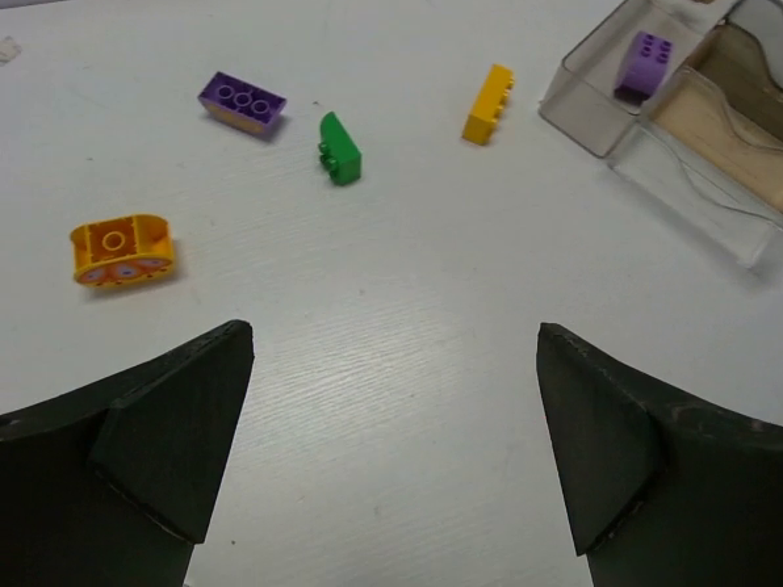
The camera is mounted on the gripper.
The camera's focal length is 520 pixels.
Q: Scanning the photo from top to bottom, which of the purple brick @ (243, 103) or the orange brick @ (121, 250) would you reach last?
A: The orange brick
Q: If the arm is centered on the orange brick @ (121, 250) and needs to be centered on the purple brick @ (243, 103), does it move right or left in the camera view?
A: Right
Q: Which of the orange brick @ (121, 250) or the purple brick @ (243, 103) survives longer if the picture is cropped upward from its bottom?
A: The purple brick
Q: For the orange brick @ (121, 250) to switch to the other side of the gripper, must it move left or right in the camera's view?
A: Right
